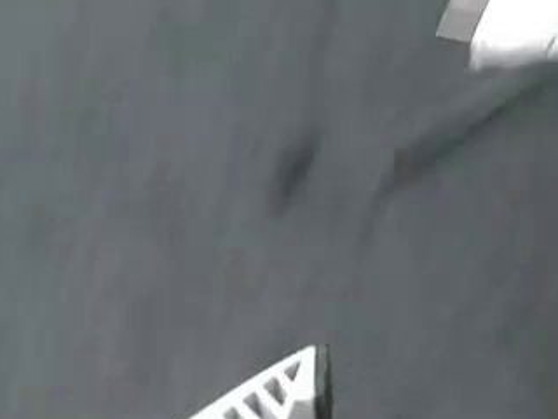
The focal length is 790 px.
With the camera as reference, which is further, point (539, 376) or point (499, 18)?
point (499, 18)

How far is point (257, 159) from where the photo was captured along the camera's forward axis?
26.0 centimetres

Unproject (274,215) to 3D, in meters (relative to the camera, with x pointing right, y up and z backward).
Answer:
(-0.001, -0.002, -0.249)

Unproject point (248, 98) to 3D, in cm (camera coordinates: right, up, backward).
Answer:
(-1.0, 3.7, -27.3)

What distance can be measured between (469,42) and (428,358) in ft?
0.352

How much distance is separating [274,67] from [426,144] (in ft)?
0.207

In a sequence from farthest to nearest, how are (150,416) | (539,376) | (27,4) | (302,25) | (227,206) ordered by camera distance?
(27,4), (302,25), (227,206), (150,416), (539,376)

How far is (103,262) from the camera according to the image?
10.17 inches

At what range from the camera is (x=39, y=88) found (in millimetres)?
302

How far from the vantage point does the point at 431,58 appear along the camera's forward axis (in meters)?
0.259

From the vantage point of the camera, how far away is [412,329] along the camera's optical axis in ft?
0.718

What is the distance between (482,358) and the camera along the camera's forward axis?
0.686ft

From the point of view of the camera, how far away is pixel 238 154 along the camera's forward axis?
0.864ft

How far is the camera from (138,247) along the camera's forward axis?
0.258 m

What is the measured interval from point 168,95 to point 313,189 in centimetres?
6.8

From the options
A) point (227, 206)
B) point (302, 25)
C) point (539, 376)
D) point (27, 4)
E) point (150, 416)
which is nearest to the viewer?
point (539, 376)

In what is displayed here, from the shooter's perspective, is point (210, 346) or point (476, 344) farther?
point (210, 346)

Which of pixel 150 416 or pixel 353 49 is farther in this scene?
pixel 353 49

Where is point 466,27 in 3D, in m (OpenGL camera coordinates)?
(0.062, 0.060, -0.260)

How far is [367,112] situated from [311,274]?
0.058m

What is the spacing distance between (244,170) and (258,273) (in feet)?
0.122

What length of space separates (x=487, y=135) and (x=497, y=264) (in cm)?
4.3

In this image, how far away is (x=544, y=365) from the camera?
20.4cm
